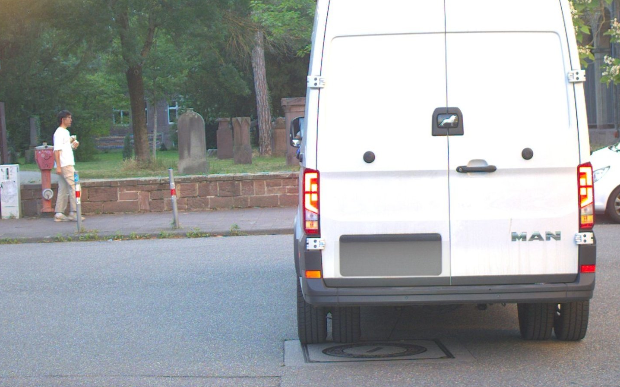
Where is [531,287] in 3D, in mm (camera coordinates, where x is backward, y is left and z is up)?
(-9398, -1408, -594)

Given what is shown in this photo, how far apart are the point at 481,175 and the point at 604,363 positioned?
1.49 meters

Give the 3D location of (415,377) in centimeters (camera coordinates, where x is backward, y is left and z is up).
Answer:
(-935, -66, -115)

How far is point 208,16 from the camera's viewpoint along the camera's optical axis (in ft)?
135

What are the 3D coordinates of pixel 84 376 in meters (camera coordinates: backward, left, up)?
(-9.51, 1.44, -1.16)

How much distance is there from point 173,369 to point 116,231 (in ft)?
44.9

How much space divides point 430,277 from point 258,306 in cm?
386

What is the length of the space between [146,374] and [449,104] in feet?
8.49

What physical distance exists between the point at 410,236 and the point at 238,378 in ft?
4.61

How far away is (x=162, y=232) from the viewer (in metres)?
23.0

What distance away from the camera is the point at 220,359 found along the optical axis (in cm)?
1019

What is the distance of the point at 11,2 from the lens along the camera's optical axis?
41638 mm

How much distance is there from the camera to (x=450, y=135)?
30.7 ft

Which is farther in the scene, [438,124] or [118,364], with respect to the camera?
[118,364]

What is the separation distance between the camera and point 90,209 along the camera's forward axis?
26041mm

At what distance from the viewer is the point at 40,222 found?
2520 cm

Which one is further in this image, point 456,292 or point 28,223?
point 28,223

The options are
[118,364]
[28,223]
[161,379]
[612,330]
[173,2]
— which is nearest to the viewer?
[161,379]

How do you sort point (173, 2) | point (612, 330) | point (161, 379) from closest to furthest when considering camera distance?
point (161, 379), point (612, 330), point (173, 2)

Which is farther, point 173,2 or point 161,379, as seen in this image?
point 173,2

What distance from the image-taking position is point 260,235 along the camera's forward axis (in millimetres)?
22503

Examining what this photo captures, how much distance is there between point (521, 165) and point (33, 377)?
11.1 ft

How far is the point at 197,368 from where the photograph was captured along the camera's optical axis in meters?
9.68
